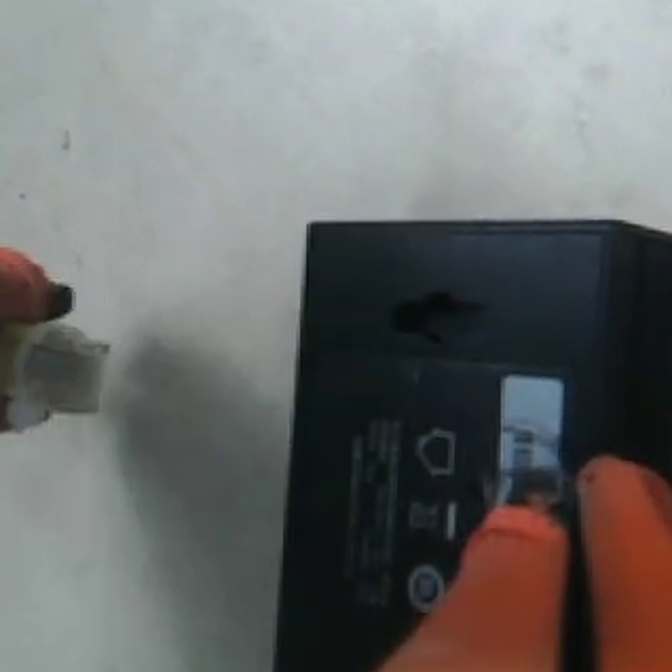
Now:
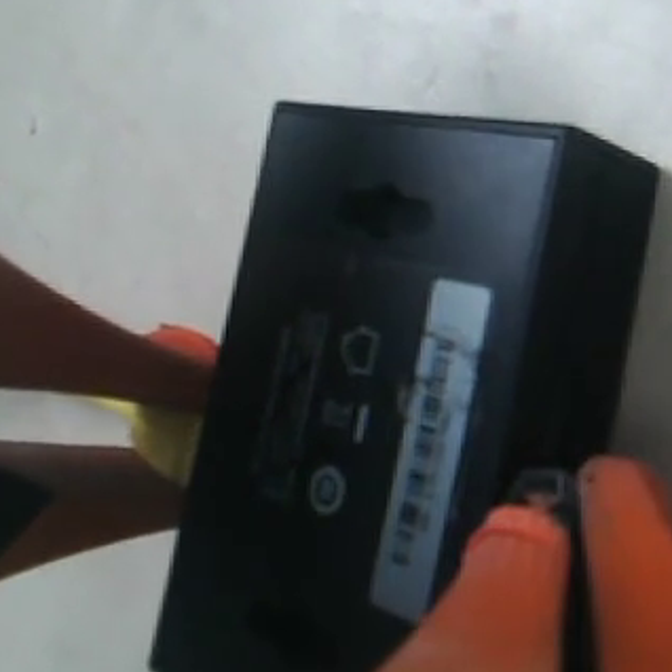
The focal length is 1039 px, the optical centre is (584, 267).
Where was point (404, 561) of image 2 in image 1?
hidden
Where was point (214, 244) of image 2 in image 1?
[246, 317]
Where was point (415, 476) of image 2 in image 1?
hidden
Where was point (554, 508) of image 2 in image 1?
on the gripper
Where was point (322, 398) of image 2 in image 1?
[399, 495]
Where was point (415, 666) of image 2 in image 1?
on the gripper
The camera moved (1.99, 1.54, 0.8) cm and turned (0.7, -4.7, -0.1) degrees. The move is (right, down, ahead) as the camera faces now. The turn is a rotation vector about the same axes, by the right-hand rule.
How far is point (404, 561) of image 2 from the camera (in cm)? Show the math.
Same point in image 1: hidden, so can't triangulate
Depth by eye: about 12.2 cm
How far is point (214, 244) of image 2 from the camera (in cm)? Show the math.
Same point in image 1: (246, 317)
Lens distortion: small
Without the rotation = (246, 317) rotated by (-0.7, 4.7, 0.1) degrees = (338, 328)
Shift in x = 338 - 214 = 124 px
Pixels from centre = 338 - 584 = -246 px
Depth = (focal length * move right - pixels from centre * move ahead) / shift = (1039 * 1.99 - (-246) * 0.8) / 124 = (2067.61 - (-196.8)) / 124 = 2264.41 / 124 = 18.3 cm
